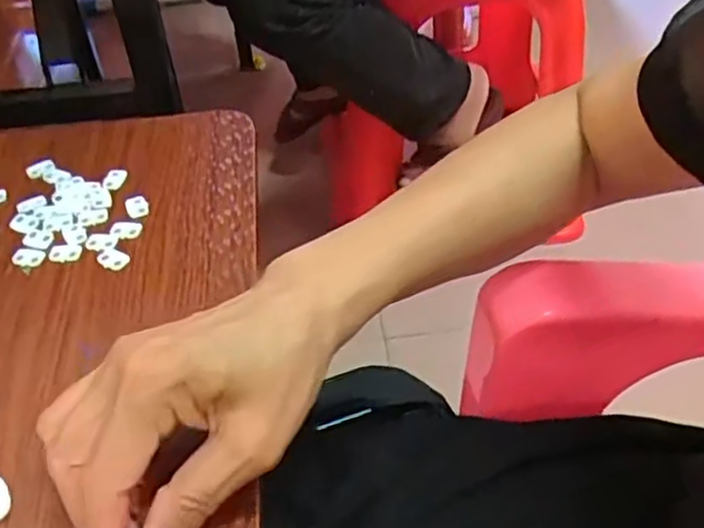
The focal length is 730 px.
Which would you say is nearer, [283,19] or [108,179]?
[108,179]

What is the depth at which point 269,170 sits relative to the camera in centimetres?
132.6

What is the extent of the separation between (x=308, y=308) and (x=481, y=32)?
1172mm

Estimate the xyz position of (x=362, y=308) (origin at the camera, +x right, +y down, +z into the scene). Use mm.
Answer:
(5, 19, 317)

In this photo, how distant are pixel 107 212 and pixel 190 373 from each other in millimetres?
227

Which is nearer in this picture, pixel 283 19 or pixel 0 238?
pixel 0 238

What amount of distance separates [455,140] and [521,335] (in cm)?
65.3

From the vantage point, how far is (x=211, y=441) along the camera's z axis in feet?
0.913

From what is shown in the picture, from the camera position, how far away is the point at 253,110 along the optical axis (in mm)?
1576

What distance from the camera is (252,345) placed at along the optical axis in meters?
0.282

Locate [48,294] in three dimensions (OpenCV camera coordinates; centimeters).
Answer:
(-17.5, 1.8, 41.2)

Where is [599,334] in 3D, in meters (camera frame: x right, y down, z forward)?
(0.143, 0.040, 0.427)

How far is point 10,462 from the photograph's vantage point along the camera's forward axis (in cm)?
32.8

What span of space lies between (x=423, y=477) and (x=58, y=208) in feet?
0.949

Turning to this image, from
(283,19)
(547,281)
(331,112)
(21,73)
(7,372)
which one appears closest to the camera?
(7,372)

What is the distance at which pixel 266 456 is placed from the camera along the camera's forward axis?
0.276 metres

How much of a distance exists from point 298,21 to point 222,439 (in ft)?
1.858

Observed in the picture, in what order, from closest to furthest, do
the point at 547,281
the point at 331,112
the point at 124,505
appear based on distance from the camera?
1. the point at 124,505
2. the point at 547,281
3. the point at 331,112

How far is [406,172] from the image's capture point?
1.048m

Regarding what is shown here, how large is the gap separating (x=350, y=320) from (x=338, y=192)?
0.931 m

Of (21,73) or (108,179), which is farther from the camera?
(21,73)

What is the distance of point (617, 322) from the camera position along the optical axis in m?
0.424

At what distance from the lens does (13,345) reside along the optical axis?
387 mm
